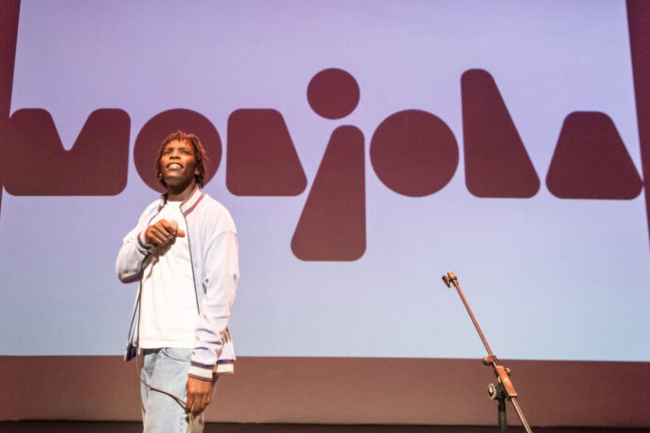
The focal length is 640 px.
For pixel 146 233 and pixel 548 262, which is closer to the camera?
pixel 146 233

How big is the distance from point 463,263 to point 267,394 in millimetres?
1420

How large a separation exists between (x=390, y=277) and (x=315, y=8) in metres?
1.81

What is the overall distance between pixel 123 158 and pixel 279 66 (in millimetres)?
1142

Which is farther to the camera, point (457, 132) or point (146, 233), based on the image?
point (457, 132)

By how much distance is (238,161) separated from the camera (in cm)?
398

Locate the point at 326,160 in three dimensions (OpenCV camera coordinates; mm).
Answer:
(12, -350, 3953)

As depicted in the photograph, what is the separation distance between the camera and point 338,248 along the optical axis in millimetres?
3865

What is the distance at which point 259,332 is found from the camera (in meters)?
3.80

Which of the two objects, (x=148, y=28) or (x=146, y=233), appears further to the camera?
(x=148, y=28)

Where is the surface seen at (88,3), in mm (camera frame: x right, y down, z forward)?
(-1550, -1401, 4173)

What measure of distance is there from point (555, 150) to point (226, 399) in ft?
8.33

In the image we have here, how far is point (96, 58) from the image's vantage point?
4.08m

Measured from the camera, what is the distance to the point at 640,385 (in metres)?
3.81

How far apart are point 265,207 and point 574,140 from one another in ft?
6.49

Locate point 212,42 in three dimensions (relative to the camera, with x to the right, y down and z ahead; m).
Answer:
(-0.72, -1.12, 4.09)

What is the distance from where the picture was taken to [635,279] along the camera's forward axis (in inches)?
151

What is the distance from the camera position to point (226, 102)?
159 inches

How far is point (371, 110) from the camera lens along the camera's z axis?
4.00 m

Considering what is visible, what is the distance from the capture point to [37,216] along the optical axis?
396cm

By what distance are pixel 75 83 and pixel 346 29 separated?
177 centimetres
